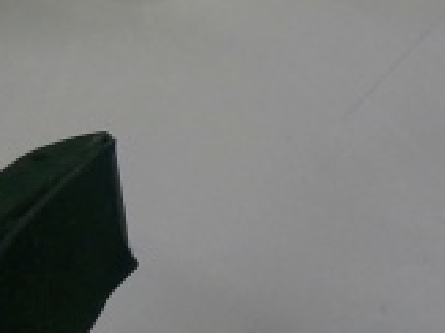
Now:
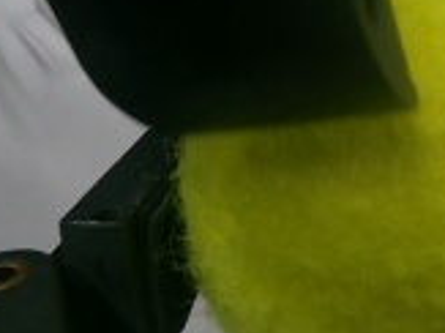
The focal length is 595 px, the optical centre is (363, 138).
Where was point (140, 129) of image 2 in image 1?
out of view
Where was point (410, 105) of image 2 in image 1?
out of view
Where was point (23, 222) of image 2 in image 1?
out of view
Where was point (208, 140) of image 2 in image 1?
out of view
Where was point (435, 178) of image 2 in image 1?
out of view
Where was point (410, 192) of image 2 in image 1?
out of view
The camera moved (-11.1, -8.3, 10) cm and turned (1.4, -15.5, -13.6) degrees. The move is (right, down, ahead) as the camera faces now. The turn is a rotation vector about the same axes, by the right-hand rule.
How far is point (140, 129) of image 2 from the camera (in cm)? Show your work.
Match in image 1: out of view, so can't triangulate
Depth by eye: about 22.2 cm
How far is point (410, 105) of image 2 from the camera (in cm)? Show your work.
Match in image 1: out of view, so can't triangulate
Depth by eye: about 4.7 cm
